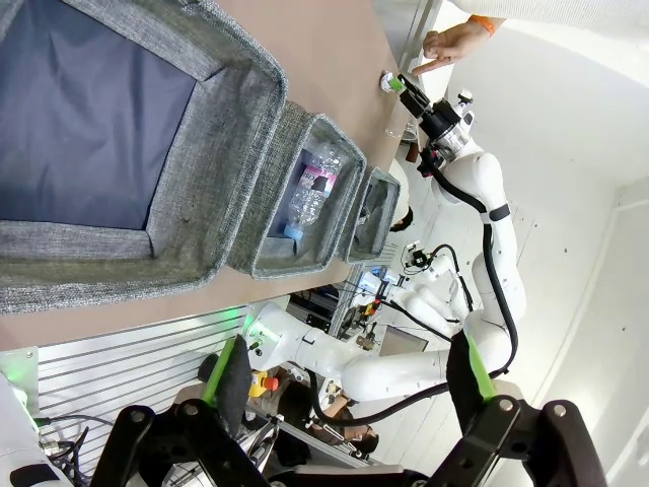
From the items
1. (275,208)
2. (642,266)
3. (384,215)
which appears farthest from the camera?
(642,266)

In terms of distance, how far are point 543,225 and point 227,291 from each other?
11.645ft

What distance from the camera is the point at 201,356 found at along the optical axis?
0.816m

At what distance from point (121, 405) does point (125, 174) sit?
51.7 cm

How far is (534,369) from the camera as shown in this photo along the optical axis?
3.232 m

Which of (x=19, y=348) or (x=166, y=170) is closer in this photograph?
(x=19, y=348)

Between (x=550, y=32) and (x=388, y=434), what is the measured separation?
12.825ft

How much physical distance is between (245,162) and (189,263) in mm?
116

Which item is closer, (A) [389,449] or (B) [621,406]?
(B) [621,406]

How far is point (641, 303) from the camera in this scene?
194.8 cm

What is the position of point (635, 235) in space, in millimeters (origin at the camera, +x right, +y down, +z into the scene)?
(2605, -115, 2340)

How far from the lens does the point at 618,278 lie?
8.131ft

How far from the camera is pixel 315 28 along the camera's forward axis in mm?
468

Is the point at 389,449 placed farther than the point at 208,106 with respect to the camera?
Yes

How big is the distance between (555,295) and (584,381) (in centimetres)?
102.6

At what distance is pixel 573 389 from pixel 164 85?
3489mm

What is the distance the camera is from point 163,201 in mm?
346

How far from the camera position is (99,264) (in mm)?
290

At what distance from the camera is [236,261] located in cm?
43.1

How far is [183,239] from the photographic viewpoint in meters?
0.367

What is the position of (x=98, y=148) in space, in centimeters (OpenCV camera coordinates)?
(-19.1, -8.4, 25.7)

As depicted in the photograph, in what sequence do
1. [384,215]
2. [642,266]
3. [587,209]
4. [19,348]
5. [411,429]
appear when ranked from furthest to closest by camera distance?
[411,429] > [587,209] > [642,266] > [384,215] > [19,348]

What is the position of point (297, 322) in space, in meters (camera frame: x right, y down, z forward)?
(-0.086, 0.204, 1.014)
